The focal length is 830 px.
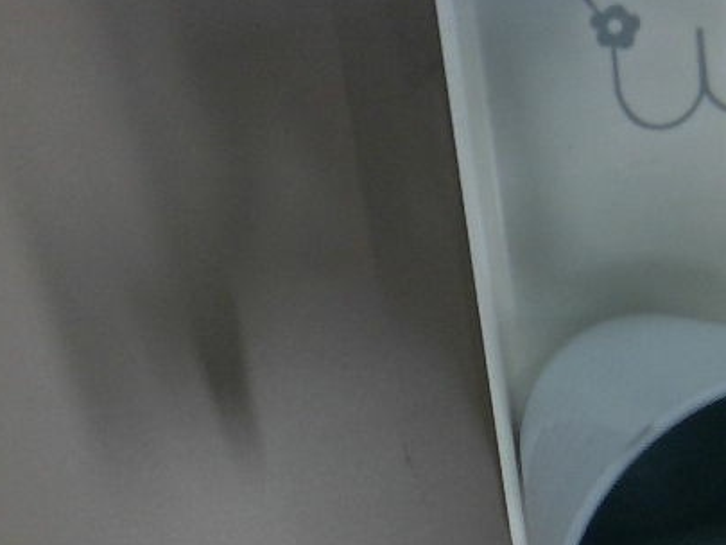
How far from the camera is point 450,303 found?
0.197 metres

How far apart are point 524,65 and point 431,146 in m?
0.027

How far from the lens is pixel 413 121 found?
0.626 feet

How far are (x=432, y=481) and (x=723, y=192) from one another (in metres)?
0.098

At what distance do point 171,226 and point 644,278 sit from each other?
11.2cm

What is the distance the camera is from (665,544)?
0.192m

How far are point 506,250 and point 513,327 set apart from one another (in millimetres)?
19

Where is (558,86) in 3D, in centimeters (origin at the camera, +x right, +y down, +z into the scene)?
(4.4, -4.2, 18.9)

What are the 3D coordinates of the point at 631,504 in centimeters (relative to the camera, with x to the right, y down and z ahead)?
(6.6, 5.7, 20.1)

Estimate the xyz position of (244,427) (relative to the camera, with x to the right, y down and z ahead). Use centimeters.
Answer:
(-2.9, 3.8, 20.1)

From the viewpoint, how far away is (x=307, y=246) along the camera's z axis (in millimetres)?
195

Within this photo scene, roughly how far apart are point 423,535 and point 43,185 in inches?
4.86

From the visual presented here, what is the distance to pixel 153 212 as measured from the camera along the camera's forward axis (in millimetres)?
193

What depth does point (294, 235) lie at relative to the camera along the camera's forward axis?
7.65 inches

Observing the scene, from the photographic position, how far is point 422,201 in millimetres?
194

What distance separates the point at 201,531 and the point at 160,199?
0.082 m

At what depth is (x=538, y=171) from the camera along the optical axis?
19.1 centimetres

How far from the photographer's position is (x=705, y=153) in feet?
0.627
